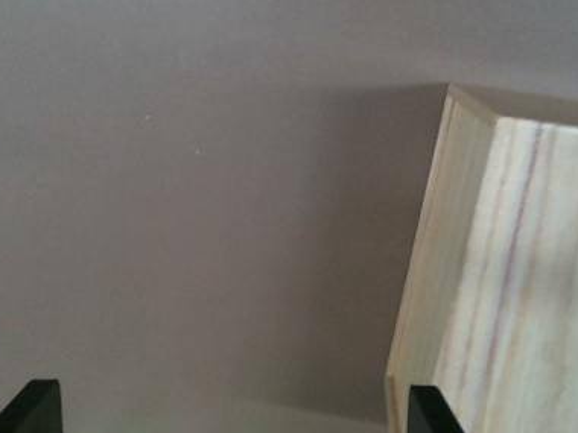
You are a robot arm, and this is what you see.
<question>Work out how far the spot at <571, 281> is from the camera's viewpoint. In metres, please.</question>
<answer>About 0.425 m</answer>
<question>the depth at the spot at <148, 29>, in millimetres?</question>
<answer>About 608 mm</answer>
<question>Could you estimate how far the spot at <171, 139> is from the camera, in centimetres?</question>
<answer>About 64.2 cm</answer>
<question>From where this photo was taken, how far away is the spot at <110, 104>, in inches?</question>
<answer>About 25.1 in</answer>
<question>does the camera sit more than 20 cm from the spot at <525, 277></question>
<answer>Yes</answer>
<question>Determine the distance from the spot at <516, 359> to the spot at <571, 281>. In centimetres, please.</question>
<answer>About 7.2 cm</answer>
